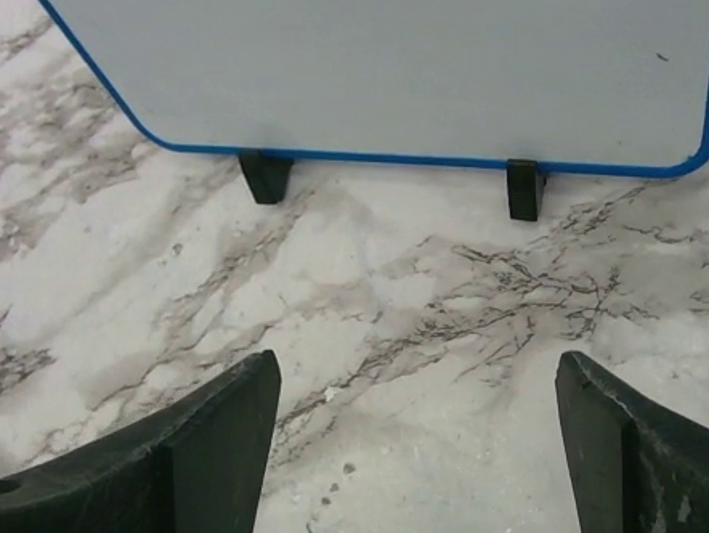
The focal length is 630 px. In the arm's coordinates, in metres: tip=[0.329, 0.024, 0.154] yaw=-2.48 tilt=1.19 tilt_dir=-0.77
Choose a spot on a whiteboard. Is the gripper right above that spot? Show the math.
Whiteboard: pixel (464, 31)
Going straight down, the gripper lands at: (535, 416)
Offset right in the image ≈ 0.000 m
Offset up in the image ≈ 0.133 m
Image right, in the arm's axes = (cos(yaw), sin(yaw)) = (cos(-2.48), sin(-2.48)) = (-0.789, -0.614)
Image up, in the arm's axes = (-sin(yaw), cos(yaw)) = (0.614, -0.789)
Move = offset right × image right + offset up × image up = 0.000 × (-0.789, -0.614) + 0.133 × (0.614, -0.789) = (0.082, -0.105) m
New position = tip + move = (0.329, 0.024) + (0.082, -0.105) = (0.411, -0.081) m
Length of the move = √(0.082² + (-0.105)²) = 0.133 m
Lined up (within 0.02 m)? 0.133 ≥ 0.02, so no
